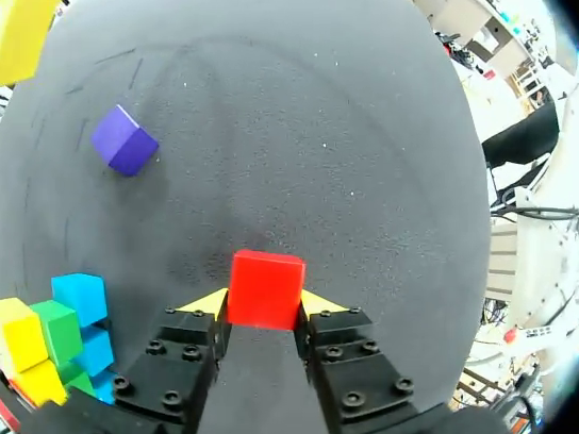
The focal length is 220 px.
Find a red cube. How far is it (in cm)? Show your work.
Position in the image: (266, 282)
Endpoints: (230, 285), (300, 295)
Apparent size = sqrt((300 - 230)^2 + (295 - 285)^2) = 71 px
Real size: about 2.9 cm
Distance = focal length * real size / apparent size = 220 * 2.9 / 71 = 9.0 cm
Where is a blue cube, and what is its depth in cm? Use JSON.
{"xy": [79, 291], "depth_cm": 9.8}
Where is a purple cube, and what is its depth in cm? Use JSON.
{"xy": [121, 143], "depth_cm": 10.8}
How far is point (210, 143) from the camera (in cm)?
13.9
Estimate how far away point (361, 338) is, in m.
0.061
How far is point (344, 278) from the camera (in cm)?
12.8
